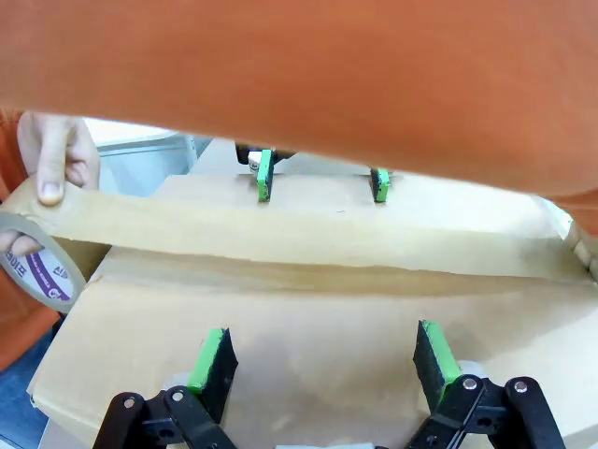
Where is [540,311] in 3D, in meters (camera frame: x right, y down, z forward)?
(0.132, 0.045, 0.149)

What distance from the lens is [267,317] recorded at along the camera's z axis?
0.531 feet

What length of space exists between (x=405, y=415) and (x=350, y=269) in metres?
0.090

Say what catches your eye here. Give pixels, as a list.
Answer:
- tape roll [37, 271]

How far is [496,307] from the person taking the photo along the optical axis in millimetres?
156

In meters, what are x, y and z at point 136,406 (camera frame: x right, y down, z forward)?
(-0.048, 0.052, 0.083)

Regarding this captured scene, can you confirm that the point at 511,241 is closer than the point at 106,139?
Yes

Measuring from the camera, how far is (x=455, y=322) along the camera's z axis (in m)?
0.152

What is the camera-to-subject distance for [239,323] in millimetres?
159

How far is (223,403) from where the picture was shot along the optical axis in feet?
0.369

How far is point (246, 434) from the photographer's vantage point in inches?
4.51

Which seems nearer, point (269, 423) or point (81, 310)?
point (269, 423)

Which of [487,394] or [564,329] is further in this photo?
[564,329]

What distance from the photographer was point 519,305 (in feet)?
0.508

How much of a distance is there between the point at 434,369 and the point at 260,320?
8.7 cm

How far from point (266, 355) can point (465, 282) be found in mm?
115

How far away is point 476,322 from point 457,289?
23mm

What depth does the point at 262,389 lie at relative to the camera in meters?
0.131
